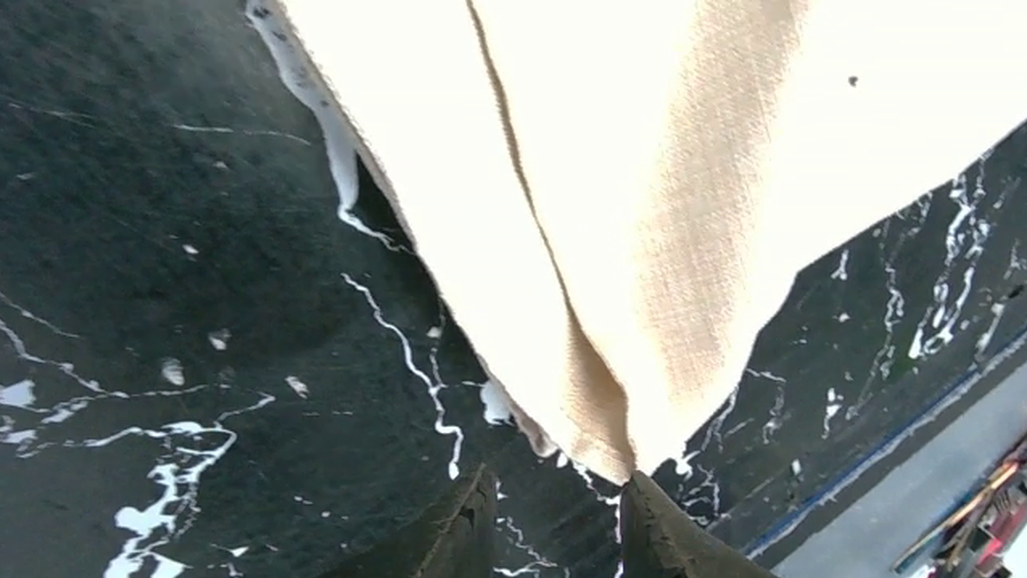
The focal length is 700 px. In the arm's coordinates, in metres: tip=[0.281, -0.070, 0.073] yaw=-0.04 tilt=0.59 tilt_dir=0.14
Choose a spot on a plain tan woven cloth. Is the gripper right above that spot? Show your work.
Plain tan woven cloth: at (631, 152)
Spot straight below the gripper: (432, 328)
Error right in the picture ≈ 0.054 m
Error up in the picture ≈ 0.040 m
Picture right, in the arm's axes = (cos(yaw), sin(yaw)) = (cos(-0.04), sin(-0.04)) = (0.999, -0.040)
Picture up, in the arm's axes = (-sin(yaw), cos(yaw)) = (0.040, 0.999)
Move = error right * picture right + error up * picture up = 0.054 * (0.999, -0.040) + 0.040 * (0.040, 0.999) = (0.056, 0.038) m
New position = tip + move = (0.281, -0.070) + (0.056, 0.038) = (0.337, -0.032) m
Distance to move = sqrt(0.056^2 + 0.038^2) = 0.068 m
Lined up (within 0.02 m)? 0.068 >= 0.02, so no
